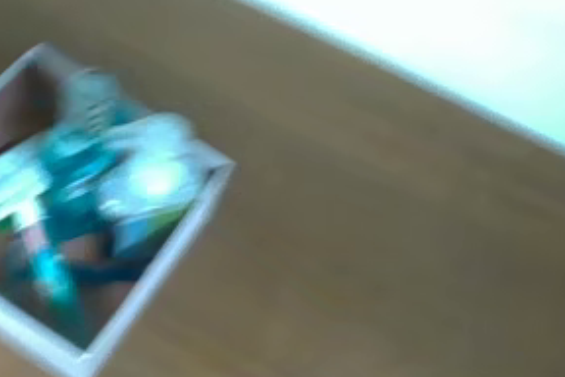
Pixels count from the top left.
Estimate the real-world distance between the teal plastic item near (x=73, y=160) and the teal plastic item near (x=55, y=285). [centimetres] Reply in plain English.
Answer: Somewhere around 11.0 cm.
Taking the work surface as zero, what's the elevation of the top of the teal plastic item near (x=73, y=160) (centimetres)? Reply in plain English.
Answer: It reaches 13.8 cm.
